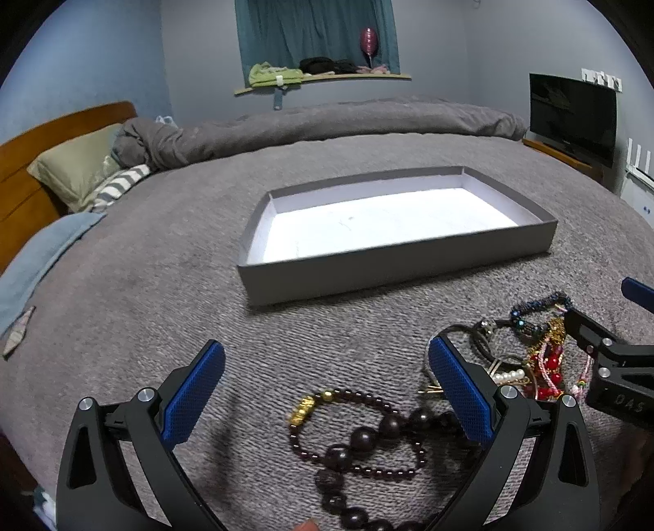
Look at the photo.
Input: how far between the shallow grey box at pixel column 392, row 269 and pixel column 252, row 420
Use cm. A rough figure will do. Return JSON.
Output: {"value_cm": 13}
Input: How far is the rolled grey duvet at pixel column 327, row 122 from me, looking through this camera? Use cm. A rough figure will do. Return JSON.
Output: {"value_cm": 75}
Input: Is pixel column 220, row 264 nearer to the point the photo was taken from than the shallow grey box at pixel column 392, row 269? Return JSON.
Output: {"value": false}
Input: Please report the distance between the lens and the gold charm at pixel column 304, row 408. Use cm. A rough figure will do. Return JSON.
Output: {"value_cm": 12}
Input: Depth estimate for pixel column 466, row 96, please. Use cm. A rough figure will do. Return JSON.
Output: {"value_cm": 183}
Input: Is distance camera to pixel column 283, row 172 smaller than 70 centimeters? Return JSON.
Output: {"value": true}
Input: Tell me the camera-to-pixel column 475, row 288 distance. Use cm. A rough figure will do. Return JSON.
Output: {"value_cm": 17}
